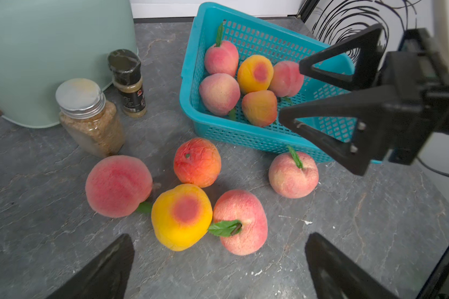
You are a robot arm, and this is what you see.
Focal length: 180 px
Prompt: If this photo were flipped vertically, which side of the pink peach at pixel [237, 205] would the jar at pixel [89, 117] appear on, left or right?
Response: left

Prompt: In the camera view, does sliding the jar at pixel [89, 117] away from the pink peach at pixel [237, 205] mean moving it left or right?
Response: left

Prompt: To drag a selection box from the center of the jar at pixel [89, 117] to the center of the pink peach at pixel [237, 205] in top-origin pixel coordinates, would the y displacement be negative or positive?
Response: positive

